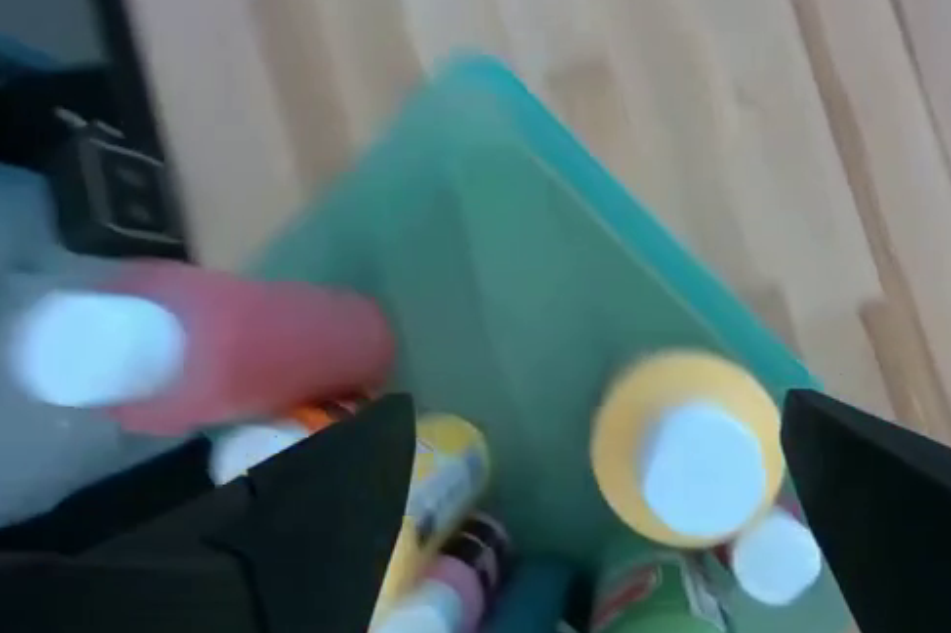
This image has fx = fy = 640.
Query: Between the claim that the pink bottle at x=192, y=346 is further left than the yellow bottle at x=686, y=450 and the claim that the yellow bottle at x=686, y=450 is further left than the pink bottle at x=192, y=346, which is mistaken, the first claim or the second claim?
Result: the second claim
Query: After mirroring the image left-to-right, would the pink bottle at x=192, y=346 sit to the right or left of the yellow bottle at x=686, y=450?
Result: right
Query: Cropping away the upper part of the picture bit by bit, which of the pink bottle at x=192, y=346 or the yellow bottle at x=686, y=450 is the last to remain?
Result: the yellow bottle
